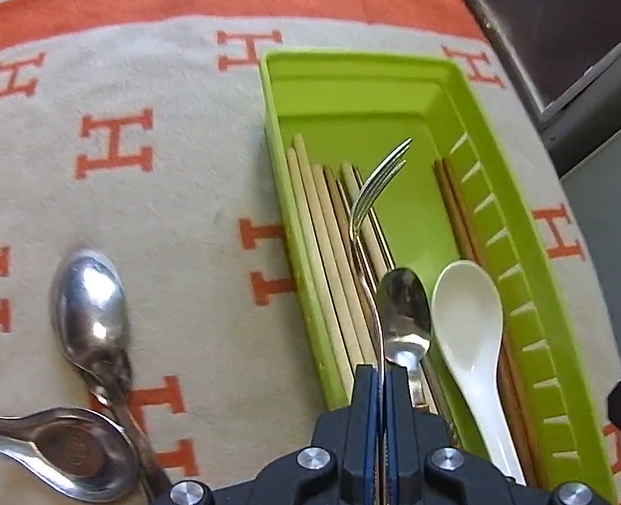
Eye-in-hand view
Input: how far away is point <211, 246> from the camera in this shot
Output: roughly 19.7 centimeters
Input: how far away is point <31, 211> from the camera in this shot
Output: roughly 18.5 centimeters
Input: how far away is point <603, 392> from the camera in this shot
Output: roughly 20.1 centimeters
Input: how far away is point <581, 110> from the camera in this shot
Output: roughly 54.8 centimeters
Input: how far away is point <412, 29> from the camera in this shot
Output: roughly 29.3 centimeters
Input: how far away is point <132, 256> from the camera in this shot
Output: roughly 18.8 centimeters
